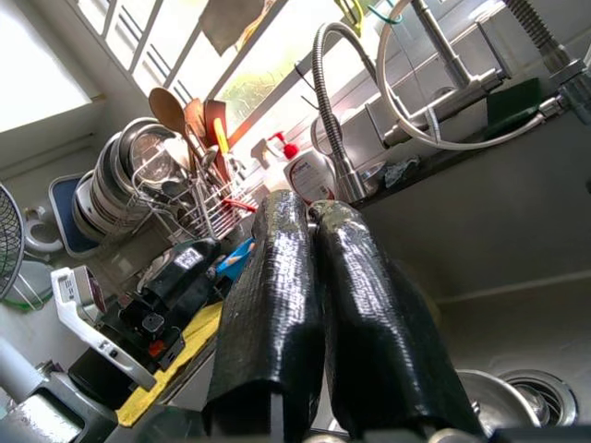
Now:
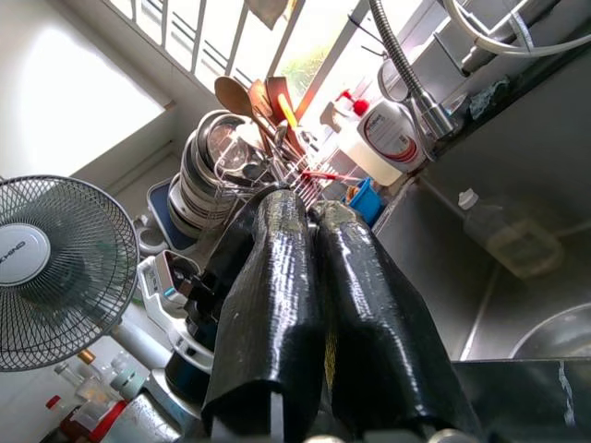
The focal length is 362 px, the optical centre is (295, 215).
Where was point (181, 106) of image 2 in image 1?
[110, 102]
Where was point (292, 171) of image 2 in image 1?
[214, 195]
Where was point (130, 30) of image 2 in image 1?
[69, 10]
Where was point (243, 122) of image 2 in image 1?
[173, 136]
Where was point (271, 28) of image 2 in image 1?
[220, 54]
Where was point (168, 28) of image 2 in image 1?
[113, 20]
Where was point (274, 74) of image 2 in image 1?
[215, 97]
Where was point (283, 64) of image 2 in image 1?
[226, 90]
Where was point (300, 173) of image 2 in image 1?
[221, 199]
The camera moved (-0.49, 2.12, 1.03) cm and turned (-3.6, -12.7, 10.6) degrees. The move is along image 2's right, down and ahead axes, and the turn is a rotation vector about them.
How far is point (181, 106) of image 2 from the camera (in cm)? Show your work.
Same point in image 1: (110, 102)
Lens distortion: small
With the camera's turn undone = (110, 102) rotated by (3.6, 12.7, -10.6) degrees = (182, 114)
Disparity in y = 114 - 106 = 8 px, too small to triangulate
Depth: about 107.3 cm
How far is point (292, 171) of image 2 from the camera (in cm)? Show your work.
Same point in image 1: (214, 195)
Lens distortion: small
With the camera's turn undone = (214, 195) rotated by (3.6, 12.7, -10.6) degrees = (291, 181)
Disparity in y = 181 - 171 = 10 px
Pixels from centre = 181 - 215 = -34 px
Depth = (focal length * move down - pixels from centre * move ahead) / disparity = (362 * 2.12 - (-34) * 1.03) / 10 = (767.44 - (-35.02)) / 10 = 802.46 / 10 = 80.2 cm
